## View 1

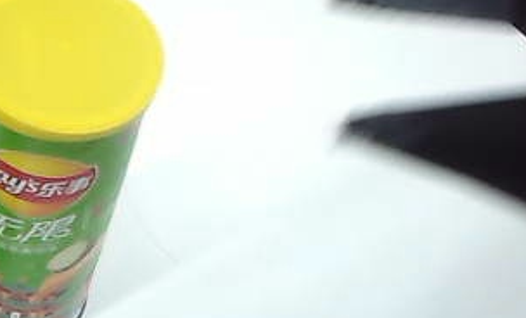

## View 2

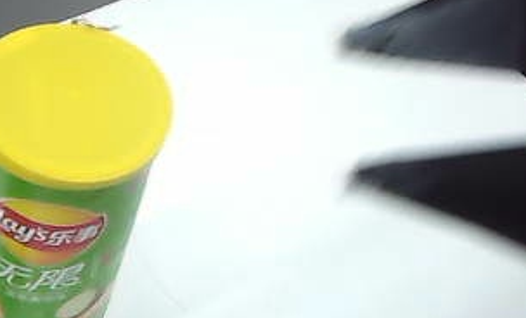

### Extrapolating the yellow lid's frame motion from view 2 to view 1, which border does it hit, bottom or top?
Top.

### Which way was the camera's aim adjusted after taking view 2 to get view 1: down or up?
Down.

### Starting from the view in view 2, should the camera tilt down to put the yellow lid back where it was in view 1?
Yes.

